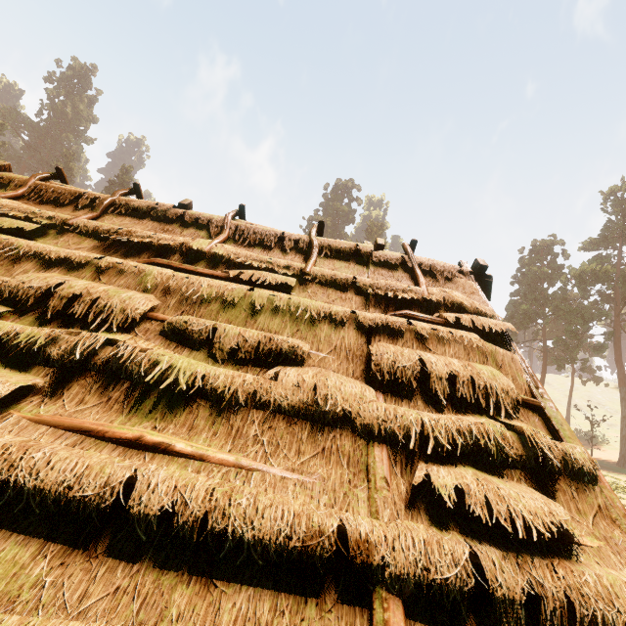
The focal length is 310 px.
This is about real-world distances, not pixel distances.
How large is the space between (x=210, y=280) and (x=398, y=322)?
103 inches

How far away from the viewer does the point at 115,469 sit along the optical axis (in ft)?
6.94

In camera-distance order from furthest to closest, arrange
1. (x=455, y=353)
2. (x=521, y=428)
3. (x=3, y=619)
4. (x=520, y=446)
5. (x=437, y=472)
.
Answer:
(x=455, y=353) → (x=521, y=428) → (x=520, y=446) → (x=437, y=472) → (x=3, y=619)

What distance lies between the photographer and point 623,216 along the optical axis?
40.6m

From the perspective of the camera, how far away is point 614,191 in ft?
138

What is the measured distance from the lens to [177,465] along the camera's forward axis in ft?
7.59

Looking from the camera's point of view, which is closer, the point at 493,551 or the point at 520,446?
the point at 493,551

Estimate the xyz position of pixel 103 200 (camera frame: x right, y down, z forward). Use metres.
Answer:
(-3.88, -2.09, 5.78)

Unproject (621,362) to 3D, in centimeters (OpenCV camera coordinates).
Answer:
(3663, 586, 3716)

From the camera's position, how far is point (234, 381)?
9.73ft

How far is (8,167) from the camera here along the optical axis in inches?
261

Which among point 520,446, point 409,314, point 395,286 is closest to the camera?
point 520,446

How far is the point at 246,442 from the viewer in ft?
8.70

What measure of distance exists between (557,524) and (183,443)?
9.78 ft

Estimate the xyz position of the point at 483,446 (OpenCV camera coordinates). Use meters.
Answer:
(1.51, 1.18, 2.76)

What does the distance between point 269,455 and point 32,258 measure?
425cm

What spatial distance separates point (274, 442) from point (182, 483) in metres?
0.80

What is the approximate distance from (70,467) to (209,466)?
890 millimetres

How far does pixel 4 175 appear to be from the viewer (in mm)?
6211

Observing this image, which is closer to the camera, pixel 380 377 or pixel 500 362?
pixel 380 377

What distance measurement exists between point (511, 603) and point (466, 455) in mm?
1078

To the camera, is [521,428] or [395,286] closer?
[521,428]

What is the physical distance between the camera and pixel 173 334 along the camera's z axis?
11.8 feet
